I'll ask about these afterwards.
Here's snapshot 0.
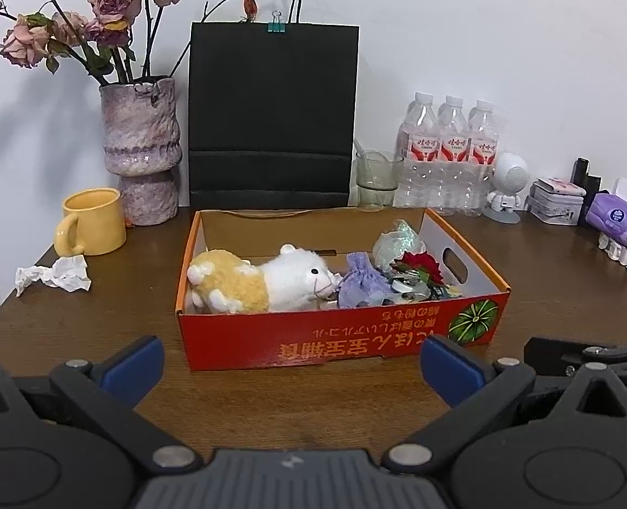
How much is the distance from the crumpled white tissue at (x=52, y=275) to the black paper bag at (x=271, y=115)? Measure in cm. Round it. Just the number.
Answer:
39
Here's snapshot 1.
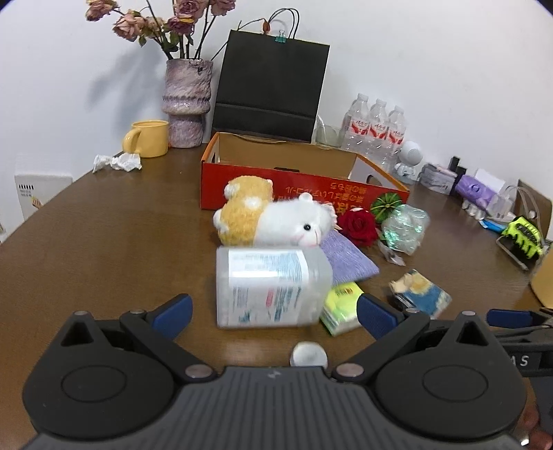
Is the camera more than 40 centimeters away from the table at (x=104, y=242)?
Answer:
no
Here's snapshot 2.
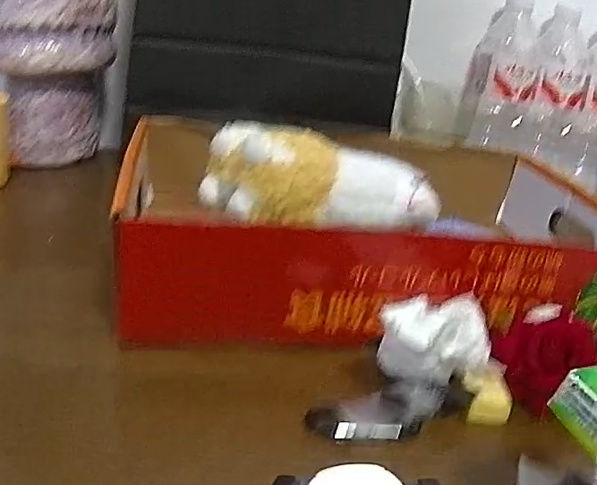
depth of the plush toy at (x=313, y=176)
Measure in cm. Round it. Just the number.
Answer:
34
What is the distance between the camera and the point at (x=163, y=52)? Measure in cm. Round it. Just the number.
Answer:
59
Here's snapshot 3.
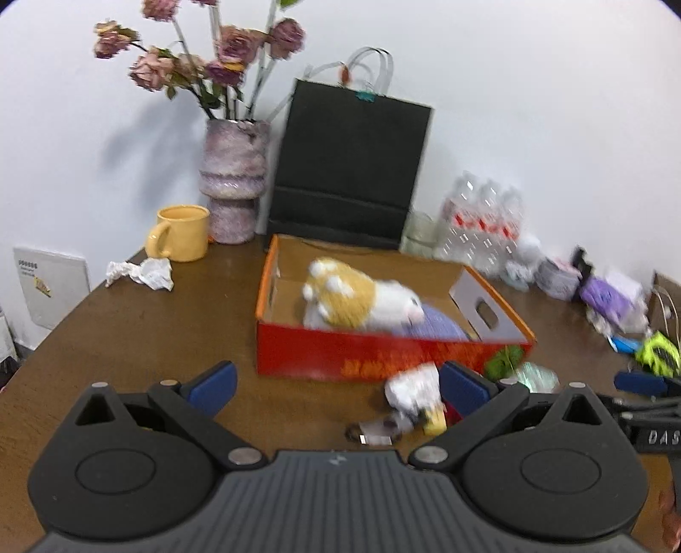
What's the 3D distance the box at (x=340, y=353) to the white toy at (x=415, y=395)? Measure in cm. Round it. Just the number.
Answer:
8
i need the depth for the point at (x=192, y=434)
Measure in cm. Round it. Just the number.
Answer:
6
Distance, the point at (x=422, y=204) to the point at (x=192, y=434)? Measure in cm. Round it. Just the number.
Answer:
69
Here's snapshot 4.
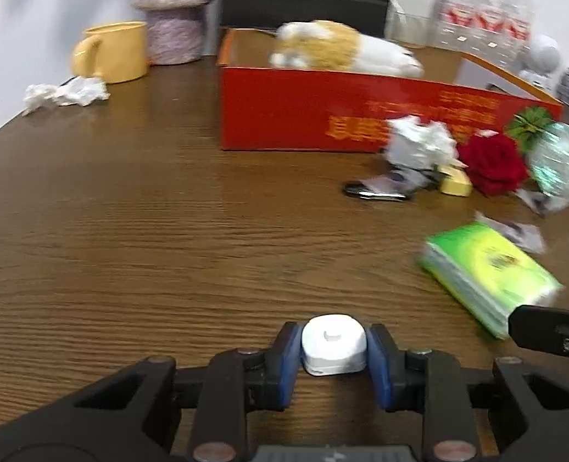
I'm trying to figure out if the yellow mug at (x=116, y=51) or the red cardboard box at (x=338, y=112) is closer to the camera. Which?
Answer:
red cardboard box
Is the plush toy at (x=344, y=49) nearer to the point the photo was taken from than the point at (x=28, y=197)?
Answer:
no
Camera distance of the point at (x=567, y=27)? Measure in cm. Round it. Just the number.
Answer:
63
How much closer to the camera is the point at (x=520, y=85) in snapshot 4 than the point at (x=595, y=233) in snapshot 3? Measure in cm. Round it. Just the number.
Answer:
31
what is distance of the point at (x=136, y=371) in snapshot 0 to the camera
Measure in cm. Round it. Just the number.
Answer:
11
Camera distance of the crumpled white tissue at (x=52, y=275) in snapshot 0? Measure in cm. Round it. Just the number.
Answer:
46
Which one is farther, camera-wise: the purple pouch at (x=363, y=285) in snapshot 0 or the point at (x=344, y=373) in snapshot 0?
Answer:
purple pouch at (x=363, y=285) in snapshot 0
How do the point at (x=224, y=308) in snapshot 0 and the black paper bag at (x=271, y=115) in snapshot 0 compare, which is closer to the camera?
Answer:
point at (x=224, y=308) in snapshot 0
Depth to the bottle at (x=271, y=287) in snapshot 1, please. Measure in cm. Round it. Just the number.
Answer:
17
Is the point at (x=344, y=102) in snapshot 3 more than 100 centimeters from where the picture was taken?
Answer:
no
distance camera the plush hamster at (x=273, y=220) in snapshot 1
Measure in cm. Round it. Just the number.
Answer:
25
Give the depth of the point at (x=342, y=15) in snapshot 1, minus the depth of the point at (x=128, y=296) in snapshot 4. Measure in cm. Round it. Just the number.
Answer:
34
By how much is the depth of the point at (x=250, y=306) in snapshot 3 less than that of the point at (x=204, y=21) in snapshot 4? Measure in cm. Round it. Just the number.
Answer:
19
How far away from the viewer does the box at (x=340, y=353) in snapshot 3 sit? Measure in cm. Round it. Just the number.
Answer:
30
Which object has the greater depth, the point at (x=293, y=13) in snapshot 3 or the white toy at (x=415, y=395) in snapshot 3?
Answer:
point at (x=293, y=13) in snapshot 3
